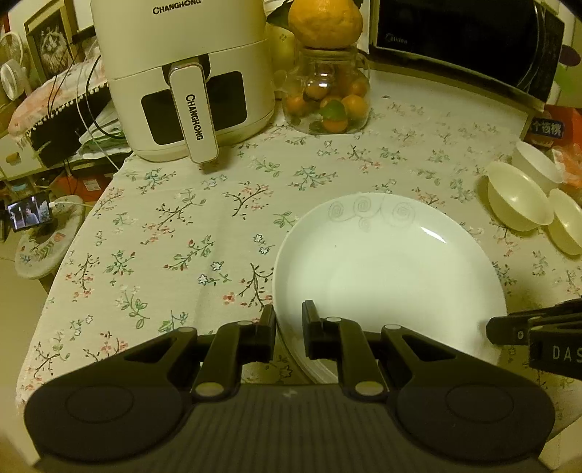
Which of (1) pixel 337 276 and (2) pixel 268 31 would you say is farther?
(2) pixel 268 31

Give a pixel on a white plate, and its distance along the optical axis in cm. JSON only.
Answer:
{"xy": [389, 269], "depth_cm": 20.9}

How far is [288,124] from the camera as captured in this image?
1.294 feet

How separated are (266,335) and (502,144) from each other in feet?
1.993

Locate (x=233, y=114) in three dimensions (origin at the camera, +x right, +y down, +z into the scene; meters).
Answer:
(-0.072, -0.175, 0.321)

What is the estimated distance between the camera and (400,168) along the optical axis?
324 millimetres

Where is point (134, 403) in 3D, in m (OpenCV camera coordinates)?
(-0.036, 0.037, 0.048)

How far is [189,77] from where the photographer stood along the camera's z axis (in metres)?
0.214

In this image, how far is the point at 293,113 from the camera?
0.368m

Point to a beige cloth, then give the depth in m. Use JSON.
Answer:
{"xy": [182, 233], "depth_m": 0.266}

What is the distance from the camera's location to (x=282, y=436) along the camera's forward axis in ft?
0.145

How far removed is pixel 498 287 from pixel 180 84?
33.5 centimetres

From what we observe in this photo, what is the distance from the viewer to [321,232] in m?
0.212

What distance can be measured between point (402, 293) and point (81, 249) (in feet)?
1.139

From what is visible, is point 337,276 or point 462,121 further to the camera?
point 462,121

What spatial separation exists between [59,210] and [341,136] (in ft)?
2.352

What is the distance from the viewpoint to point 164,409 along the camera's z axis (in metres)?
0.048

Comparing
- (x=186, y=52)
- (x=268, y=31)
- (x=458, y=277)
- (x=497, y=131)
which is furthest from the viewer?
(x=497, y=131)

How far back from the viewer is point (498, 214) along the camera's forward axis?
0.866 feet
